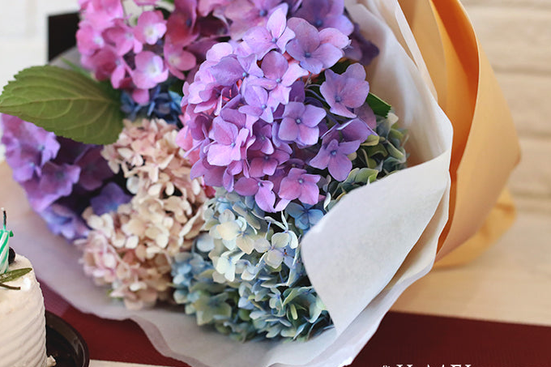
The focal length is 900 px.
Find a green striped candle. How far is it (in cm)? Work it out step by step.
Pixel: (2, 247)
Edge pixels: (0, 274), (4, 209)
Size in pixels = √((4 - 0)² + (274 - 209)²) = 65 px
Actual size ≈ 3.3 cm
Distance = focal length × actual size / size in pixels = 900 × 3.3 / 65 = 45.7 cm
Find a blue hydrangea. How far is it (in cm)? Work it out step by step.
Pixel: (267, 255)
Edge pixels: (198, 322), (402, 132)
Size in pixels = √((402 - 198)² + (322 - 132)²) = 279 px
Actual size ≈ 15.7 cm
Distance = focal length × actual size / size in pixels = 900 × 15.7 / 279 = 50.6 cm
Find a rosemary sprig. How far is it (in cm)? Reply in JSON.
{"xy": [4, 279], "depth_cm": 45.8}
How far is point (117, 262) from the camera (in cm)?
57.8
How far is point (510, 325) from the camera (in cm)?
57.8
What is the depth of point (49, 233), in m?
0.634
